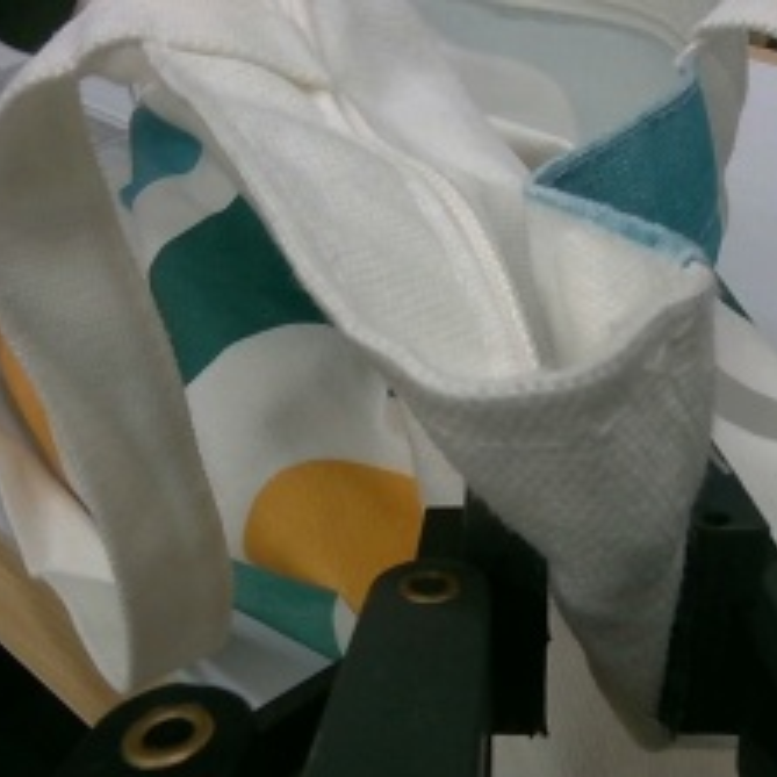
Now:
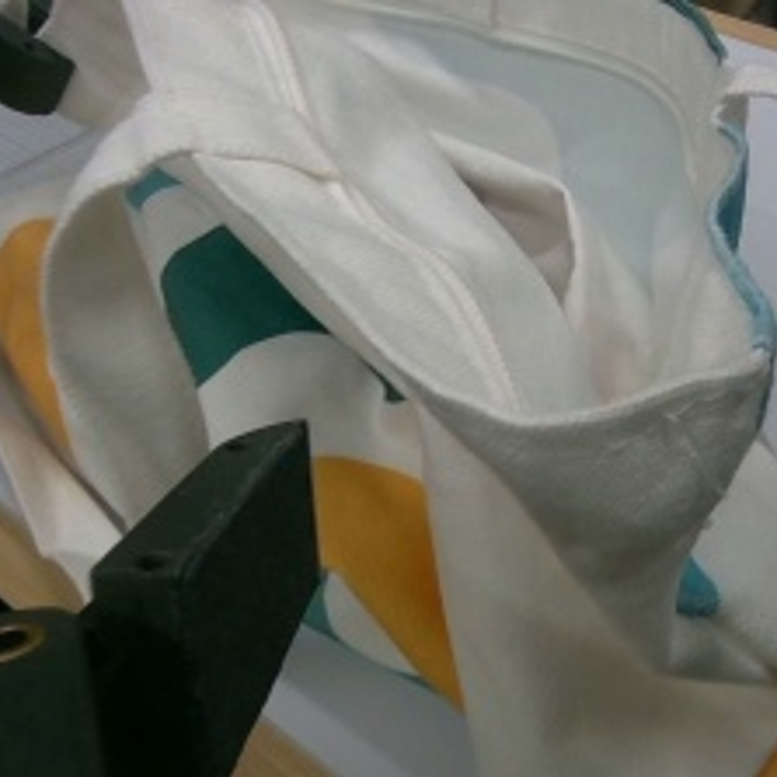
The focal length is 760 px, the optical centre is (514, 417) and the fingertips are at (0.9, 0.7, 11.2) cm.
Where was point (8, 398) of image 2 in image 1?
[0, 406]
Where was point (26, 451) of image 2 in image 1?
[16, 460]
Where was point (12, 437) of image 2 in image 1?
[1, 444]
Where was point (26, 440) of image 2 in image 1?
[15, 448]
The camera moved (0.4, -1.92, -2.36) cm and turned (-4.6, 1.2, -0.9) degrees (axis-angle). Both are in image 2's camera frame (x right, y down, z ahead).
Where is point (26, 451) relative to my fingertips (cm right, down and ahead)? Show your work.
In image 1: (16, 460)
Lens distortion: small
Without the rotation = (16, 460) rotated by (4.6, -1.2, 0.9) degrees = (-7, 391)
Parallax in y = 391 - 451 = -60 px
Pixels from centre = 391 - 417 = -26 px
Depth = (focal length · move down - pixels from centre · move ahead) / parallax = (760 · (-1.92) - (-26) · (-2.36)) / (-60) = (-1459.2 - 61.36) / (-60) = -1520.56 / (-60) = 25.3 cm
Right of the camera ≈ -16.4 cm
Down from the camera ≈ 1.1 cm
From the fingertips = (right, down, depth) - fingertips = (-16.4, 1.1, 25.3) - (0.9, 0.7, 11.2) = (-17.3, 0.4, 14.1) cm
Would the fingertips close on that exact spot? no
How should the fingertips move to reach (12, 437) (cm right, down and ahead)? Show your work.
In image 1: (1, 444)
Lens distortion: small
Without the rotation = (1, 444) rotated by (4.6, -1.2, 0.9) degrees = (-23, 375)
Parallax in y = 375 - 437 = -62 px
Pixels from centre = 375 - 417 = -42 px
Depth = (focal length · move down - pixels from centre · move ahead) / parallax = (760 · (-1.92) - (-42) · (-2.36)) / (-62) = (-1459.2 - 99.12) / (-62) = -1558.32 / (-62) = 25.1 cm
Right of the camera ≈ -16.7 cm
Down from the camera ≈ 0.7 cm
From the fingertips = (right, down, depth) - fingertips = (-16.7, 0.7, 25.1) - (0.9, 0.7, 11.2) = (-17.6, 0.0, 13.9) cm
Would the fingertips close on that exact spot? no
